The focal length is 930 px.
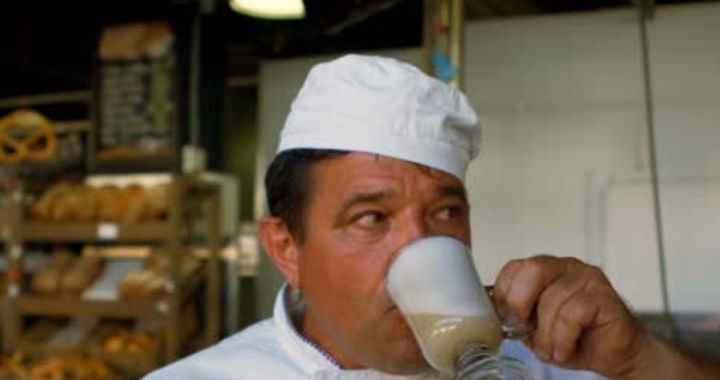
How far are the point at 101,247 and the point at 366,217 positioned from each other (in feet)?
13.5

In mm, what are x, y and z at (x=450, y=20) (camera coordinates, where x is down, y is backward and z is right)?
(-542, -2978, 290)

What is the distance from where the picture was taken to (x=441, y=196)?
130 cm

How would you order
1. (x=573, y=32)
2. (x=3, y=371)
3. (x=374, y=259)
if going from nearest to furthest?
(x=374, y=259) < (x=3, y=371) < (x=573, y=32)

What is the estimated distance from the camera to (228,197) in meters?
5.09

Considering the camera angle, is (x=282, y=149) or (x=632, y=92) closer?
(x=282, y=149)

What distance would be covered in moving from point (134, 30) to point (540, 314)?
14.4 feet

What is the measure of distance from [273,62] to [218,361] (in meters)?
4.30

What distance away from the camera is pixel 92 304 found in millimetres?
4422

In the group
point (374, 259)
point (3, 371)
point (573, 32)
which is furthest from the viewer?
point (573, 32)

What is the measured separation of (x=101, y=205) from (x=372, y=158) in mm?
3527

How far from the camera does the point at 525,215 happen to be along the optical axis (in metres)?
5.03

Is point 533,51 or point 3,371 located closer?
point 3,371

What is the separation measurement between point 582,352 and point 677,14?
3933mm

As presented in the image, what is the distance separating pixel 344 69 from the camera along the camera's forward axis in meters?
1.34

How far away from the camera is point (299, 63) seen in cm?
558

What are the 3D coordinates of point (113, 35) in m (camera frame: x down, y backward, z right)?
(-0.86, -5.23, -1.38)

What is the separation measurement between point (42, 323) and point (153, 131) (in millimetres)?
1156

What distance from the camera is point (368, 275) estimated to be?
126 cm

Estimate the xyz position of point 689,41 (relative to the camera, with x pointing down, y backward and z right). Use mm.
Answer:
(-752, -4702, 1667)

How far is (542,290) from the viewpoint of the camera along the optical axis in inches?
44.7

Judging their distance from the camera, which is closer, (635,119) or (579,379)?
(579,379)

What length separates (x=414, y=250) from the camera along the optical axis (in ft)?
3.53
